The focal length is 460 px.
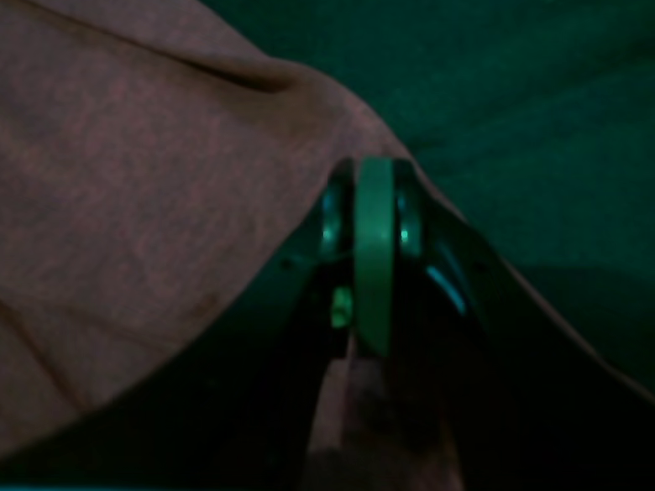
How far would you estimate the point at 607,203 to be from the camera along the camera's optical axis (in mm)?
114

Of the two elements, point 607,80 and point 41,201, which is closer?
point 607,80

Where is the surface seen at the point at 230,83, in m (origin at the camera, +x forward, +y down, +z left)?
(0.144, -0.050, 0.029)

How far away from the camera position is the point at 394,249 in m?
0.09

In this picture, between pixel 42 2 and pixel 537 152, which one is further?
pixel 42 2

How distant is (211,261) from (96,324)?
0.143 feet

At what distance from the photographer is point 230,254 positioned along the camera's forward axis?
0.14m

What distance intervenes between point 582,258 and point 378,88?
74mm

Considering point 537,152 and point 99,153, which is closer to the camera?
point 537,152

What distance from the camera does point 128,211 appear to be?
0.505 ft

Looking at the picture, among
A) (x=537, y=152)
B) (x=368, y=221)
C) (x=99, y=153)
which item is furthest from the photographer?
(x=99, y=153)

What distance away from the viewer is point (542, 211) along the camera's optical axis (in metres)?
0.12

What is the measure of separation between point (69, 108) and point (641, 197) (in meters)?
0.18

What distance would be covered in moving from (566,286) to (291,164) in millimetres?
85

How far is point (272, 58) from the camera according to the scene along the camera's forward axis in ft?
0.46

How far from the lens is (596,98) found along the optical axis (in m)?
0.11

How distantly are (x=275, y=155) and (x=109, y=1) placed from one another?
0.250 ft

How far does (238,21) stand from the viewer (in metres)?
0.14

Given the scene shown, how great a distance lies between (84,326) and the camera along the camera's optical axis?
15.8 cm

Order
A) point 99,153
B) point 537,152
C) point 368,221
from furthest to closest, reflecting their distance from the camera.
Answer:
1. point 99,153
2. point 537,152
3. point 368,221

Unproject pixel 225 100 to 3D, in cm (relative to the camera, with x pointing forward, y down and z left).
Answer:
(14.5, -4.5, 3.1)

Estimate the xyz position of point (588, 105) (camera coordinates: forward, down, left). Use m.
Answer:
(0.115, -0.038, -0.070)

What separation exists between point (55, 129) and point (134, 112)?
0.03 metres
